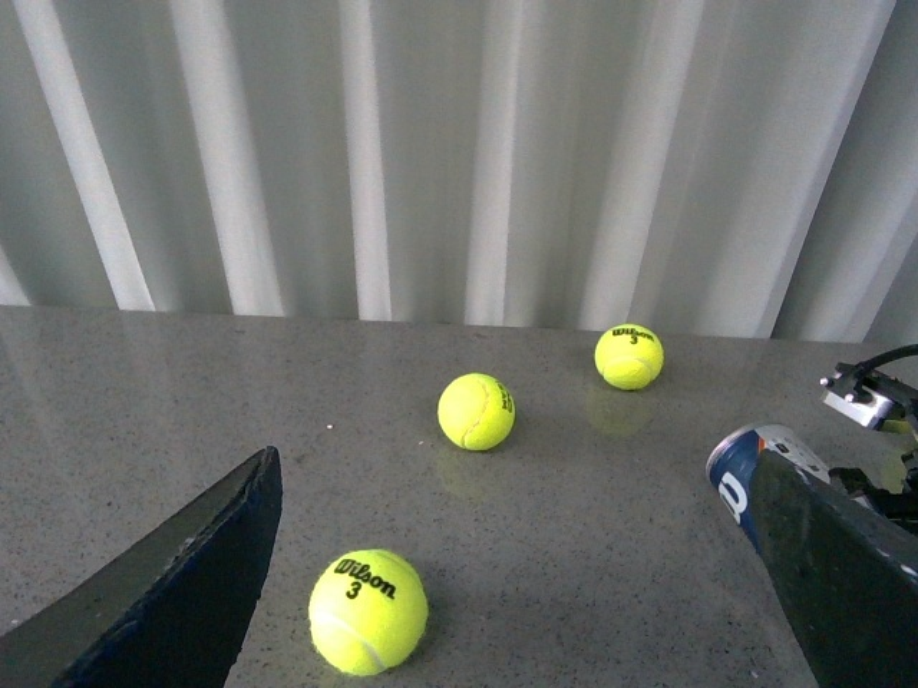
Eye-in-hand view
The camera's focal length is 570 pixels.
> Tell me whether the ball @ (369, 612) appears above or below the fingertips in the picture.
below
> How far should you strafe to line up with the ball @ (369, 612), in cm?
left: 5.7cm
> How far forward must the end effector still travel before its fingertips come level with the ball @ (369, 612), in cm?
12.0cm
